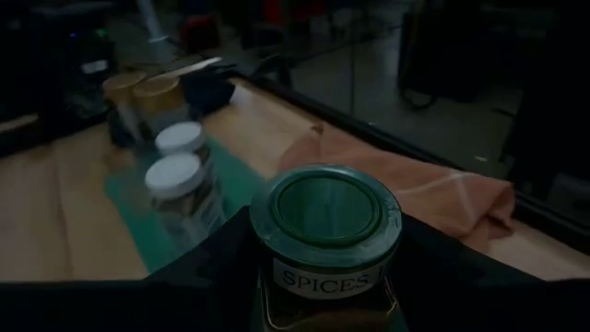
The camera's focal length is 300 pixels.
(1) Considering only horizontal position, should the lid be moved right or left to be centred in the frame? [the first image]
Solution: right
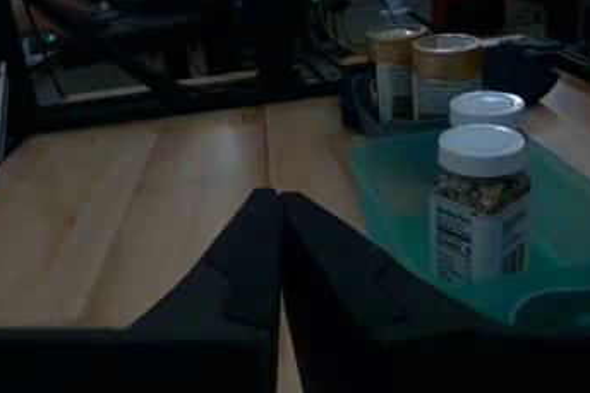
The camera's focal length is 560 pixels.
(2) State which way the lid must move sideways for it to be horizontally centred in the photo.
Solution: left
